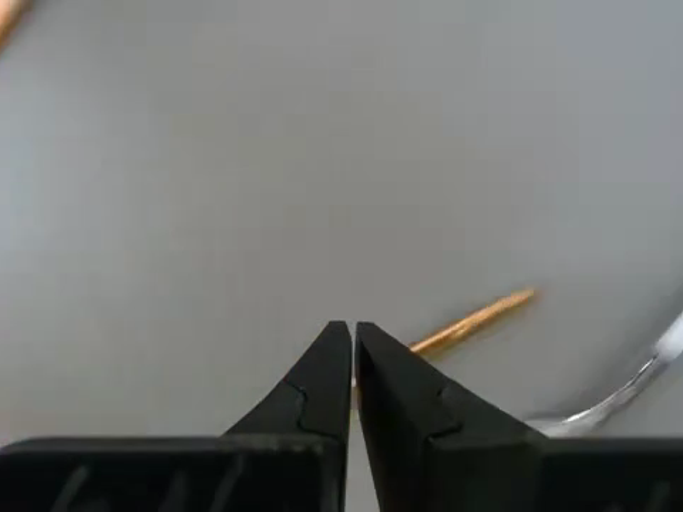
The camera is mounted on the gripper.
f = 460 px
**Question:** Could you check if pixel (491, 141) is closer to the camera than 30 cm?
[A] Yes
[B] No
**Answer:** [A] Yes

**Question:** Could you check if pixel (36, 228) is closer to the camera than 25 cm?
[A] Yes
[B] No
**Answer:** [A] Yes

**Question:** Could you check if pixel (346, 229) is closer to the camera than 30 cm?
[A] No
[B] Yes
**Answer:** [B] Yes

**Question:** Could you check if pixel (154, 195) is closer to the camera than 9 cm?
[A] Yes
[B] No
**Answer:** [B] No

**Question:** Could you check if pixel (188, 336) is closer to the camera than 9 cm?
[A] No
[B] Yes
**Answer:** [A] No

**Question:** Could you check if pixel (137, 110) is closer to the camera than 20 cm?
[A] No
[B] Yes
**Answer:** [B] Yes

